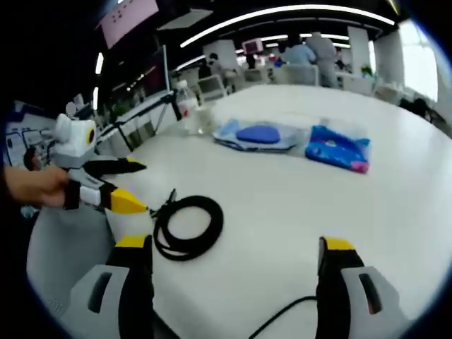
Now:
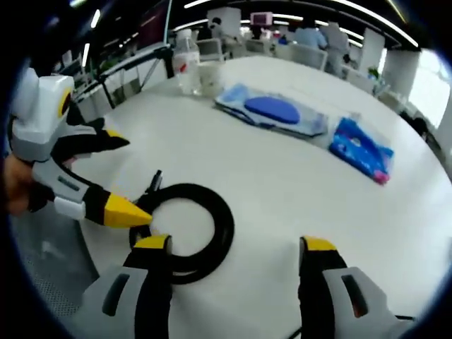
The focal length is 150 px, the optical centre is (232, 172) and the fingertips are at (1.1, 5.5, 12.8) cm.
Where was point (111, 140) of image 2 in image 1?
[130, 164]
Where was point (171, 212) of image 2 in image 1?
[183, 216]
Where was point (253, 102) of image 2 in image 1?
[242, 133]
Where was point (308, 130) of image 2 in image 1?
[285, 145]
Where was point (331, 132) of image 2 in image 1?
[306, 141]
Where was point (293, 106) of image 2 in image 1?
[275, 129]
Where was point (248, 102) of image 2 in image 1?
[239, 133]
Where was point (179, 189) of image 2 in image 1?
[190, 200]
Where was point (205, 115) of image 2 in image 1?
[207, 149]
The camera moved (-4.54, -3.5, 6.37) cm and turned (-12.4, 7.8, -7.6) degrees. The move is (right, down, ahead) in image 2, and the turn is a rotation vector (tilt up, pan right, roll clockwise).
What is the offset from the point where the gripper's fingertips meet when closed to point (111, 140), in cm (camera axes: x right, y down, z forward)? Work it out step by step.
Same point in image 1: (130, 164)
Lens distortion: too large to triangulate
Depth by eye ~ 16.0 cm
Right of the camera ~ -17.6 cm
Down from the camera ~ -4.7 cm
From the fingertips = (right, down, depth) - fingertips = (-17.6, -4.7, 16.0) - (1.1, 5.5, 12.8) = (-18.7, -10.2, 3.2) cm
Between the fingers? no
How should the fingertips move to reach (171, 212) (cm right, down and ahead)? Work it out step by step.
Same point in image 1: (183, 216)
Lens distortion: small
With the camera's turn undone = (183, 216) rotated by (12.4, -7.8, 7.6) degrees = (158, 176)
Shift in y = 176 - 212 = -36 px
Pixels from centre = 176 - 172 = 4 px
Depth = (focal length * move down - pixels from centre * move ahead) / shift = (150 * (-3.5) - 4 * 6.37) / (-36) = (-525 - 25.48) / (-36) = -550.48 / (-36) = 15.3 cm
Right of the camera ~ -6.9 cm
Down from the camera ~ 4.5 cm
From the fingertips = (right, down, depth) - fingertips = (-6.9, 4.5, 15.3) - (1.1, 5.5, 12.8) = (-8.0, -1.0, 2.5) cm
Between the fingers? no
